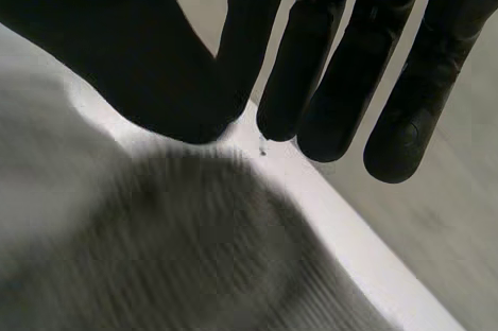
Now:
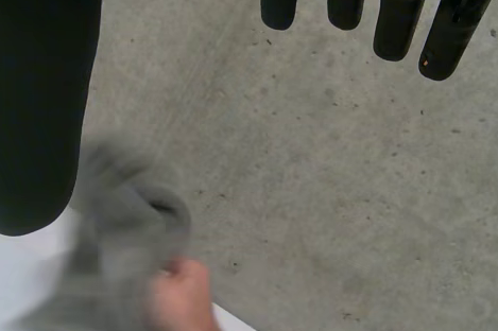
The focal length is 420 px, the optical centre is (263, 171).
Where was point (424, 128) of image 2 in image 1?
out of view
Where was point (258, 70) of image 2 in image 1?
out of view
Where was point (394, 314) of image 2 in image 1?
out of view
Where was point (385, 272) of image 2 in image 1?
out of view
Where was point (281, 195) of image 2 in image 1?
out of view
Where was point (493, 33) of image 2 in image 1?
out of view
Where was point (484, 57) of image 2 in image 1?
out of view
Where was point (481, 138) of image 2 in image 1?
out of view
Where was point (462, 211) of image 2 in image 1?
out of view
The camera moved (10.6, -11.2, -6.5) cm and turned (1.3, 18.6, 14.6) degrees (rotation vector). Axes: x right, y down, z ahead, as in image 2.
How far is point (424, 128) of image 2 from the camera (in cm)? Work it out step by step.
In image 1: out of view, so can't triangulate
Depth by eye ≈ 64.2 cm
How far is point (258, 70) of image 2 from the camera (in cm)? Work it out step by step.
In image 1: out of view, so can't triangulate
Depth by eye ≈ 68.3 cm
